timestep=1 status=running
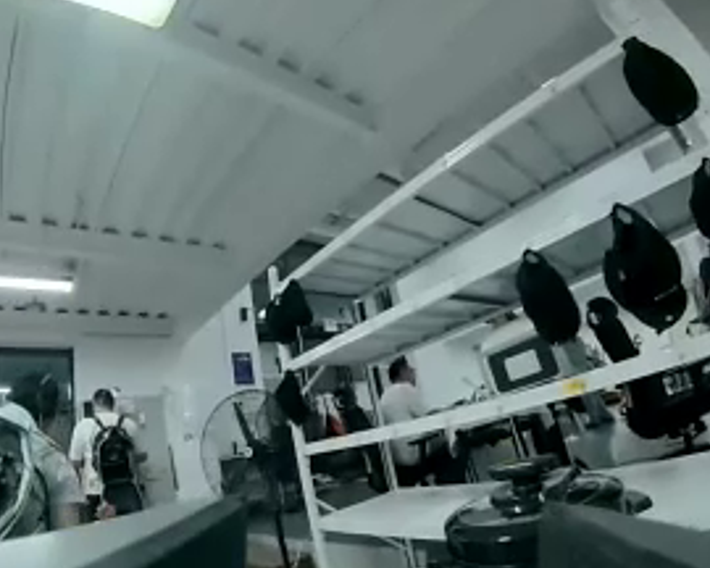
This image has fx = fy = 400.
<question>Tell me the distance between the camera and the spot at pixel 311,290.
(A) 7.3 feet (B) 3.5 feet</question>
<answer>A</answer>
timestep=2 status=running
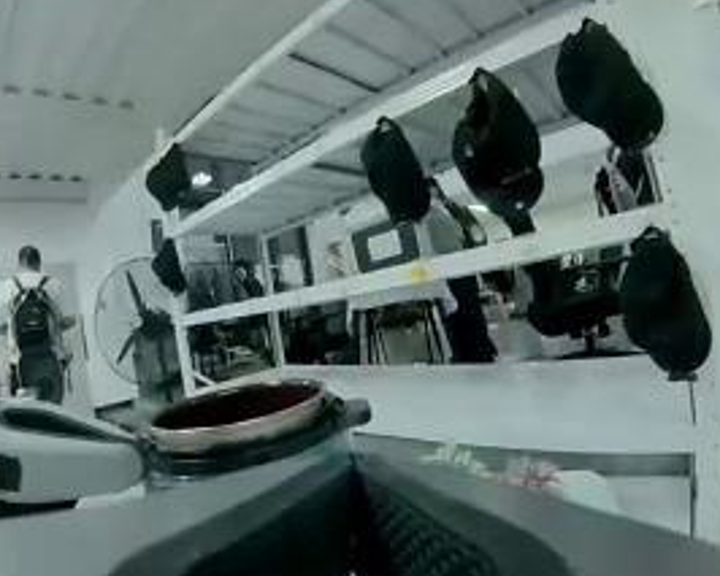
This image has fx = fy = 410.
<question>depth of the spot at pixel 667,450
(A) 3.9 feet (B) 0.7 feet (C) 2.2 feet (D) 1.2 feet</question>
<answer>C</answer>
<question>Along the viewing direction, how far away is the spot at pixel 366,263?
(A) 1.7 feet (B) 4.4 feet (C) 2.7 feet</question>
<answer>B</answer>
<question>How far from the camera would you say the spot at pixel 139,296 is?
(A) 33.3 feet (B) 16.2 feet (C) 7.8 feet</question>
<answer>C</answer>
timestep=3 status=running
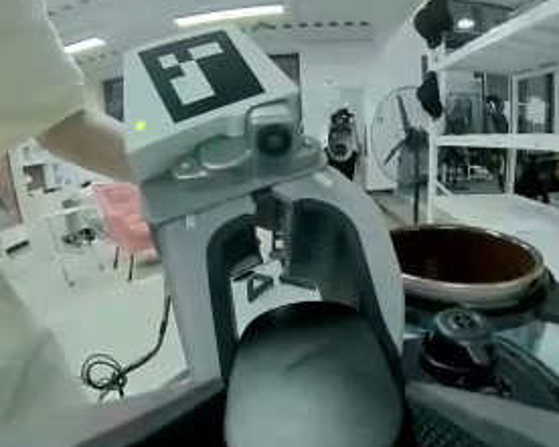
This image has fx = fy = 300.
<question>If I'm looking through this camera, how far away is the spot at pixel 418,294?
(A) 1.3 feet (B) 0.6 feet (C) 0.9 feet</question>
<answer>C</answer>
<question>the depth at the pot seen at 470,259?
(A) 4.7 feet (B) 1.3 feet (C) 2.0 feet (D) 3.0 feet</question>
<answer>B</answer>
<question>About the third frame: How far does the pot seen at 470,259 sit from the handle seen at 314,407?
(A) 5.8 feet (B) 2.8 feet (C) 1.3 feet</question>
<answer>C</answer>
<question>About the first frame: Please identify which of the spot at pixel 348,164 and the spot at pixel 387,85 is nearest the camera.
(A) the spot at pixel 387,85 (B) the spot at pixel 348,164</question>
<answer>A</answer>
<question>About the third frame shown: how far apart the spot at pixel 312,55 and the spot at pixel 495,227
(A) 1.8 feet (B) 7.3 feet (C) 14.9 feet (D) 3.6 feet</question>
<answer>C</answer>
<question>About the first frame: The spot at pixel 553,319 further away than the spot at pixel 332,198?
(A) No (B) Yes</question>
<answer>A</answer>
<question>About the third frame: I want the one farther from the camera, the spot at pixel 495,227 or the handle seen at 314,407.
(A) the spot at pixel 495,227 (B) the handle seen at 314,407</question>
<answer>A</answer>
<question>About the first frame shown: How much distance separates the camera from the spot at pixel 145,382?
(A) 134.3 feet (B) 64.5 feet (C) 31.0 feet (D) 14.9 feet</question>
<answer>D</answer>
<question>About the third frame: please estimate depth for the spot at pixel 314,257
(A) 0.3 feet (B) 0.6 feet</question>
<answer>B</answer>
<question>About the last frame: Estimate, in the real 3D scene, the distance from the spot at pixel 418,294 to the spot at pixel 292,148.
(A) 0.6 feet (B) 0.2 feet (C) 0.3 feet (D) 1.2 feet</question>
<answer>A</answer>
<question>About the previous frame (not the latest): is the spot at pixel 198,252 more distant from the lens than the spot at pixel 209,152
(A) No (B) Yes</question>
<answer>B</answer>
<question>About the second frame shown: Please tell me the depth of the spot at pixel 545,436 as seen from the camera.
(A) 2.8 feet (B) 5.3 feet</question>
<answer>A</answer>
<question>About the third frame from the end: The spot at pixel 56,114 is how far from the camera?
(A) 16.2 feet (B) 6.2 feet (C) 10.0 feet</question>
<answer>B</answer>
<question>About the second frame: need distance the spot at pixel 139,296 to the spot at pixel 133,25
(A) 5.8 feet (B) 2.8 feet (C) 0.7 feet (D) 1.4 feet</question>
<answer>A</answer>
